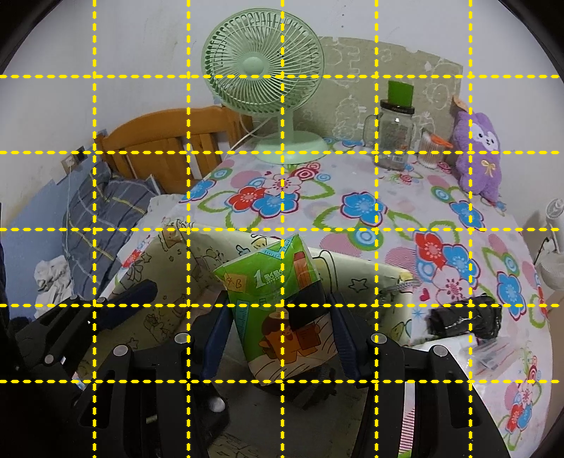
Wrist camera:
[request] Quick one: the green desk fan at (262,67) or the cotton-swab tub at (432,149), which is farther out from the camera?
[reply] The cotton-swab tub.
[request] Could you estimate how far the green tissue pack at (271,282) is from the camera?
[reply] Approx. 112 millimetres.
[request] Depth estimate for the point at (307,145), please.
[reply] Approx. 449 millimetres.
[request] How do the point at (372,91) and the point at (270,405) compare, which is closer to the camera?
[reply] The point at (270,405).
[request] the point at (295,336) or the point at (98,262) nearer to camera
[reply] The point at (295,336).
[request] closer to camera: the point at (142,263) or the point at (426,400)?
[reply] The point at (426,400).
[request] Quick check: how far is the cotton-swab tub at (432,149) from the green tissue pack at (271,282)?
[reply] Approx. 494 millimetres.
